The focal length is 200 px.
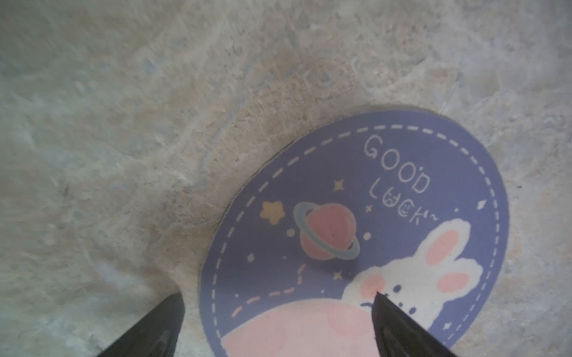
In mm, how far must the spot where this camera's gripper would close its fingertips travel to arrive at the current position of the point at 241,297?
20

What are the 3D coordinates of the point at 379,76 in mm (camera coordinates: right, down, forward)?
(39, -39, 78)

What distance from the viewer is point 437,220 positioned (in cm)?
10.4

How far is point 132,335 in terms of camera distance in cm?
6.6

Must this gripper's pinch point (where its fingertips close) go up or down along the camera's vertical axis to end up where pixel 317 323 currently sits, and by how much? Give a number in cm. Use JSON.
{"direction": "down", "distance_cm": 2.3}

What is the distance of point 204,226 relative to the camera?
0.08m

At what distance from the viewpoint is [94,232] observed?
3.07 inches

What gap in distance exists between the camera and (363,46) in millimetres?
74

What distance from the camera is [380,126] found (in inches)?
3.27

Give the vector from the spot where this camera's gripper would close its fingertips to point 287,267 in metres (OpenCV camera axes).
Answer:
(0.004, -0.012, 0.002)

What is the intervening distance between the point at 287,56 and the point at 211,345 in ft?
0.43

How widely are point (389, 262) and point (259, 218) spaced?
2.94 inches

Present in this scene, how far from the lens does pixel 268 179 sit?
8.3 centimetres

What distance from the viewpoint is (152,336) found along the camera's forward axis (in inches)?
2.77

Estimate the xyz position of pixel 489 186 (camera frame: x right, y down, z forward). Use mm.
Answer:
(107, 1, 102)

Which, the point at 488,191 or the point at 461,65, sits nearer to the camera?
the point at 461,65

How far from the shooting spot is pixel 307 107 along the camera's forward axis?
0.08 m

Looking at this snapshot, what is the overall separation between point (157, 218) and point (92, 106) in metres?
0.04

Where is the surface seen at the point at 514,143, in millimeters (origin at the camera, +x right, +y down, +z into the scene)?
(114, -19, 97)

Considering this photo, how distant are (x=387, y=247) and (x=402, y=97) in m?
0.07

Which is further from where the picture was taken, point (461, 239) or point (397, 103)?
point (461, 239)

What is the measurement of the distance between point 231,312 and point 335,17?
0.13 meters

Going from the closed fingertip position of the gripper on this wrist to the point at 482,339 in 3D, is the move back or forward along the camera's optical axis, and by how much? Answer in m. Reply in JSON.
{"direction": "forward", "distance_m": 0.048}

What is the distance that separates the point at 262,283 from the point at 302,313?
0.098 ft
